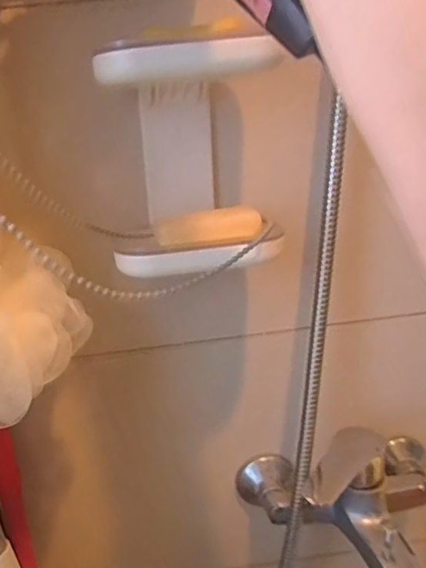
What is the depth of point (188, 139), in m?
0.338
